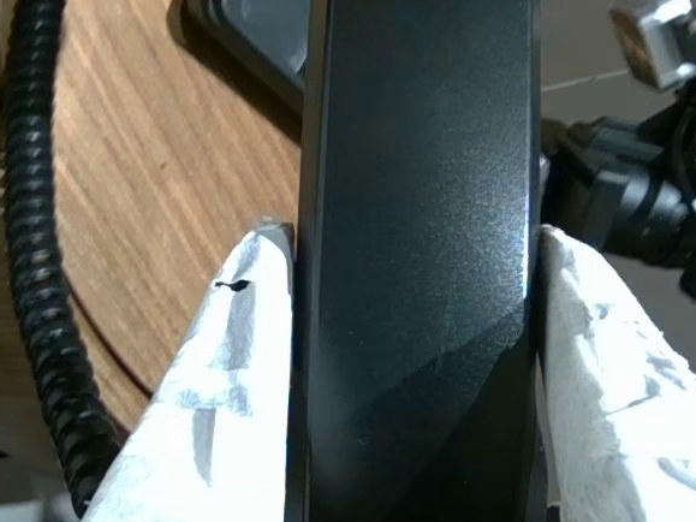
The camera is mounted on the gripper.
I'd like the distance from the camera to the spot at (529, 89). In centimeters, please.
10.3 centimeters
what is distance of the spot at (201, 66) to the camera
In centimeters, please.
33.2 centimeters
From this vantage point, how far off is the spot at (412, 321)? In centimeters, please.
9.8 centimeters
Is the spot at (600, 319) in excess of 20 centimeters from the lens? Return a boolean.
false
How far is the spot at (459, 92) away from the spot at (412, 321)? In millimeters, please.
30 millimeters
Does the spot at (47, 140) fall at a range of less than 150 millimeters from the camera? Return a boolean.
false
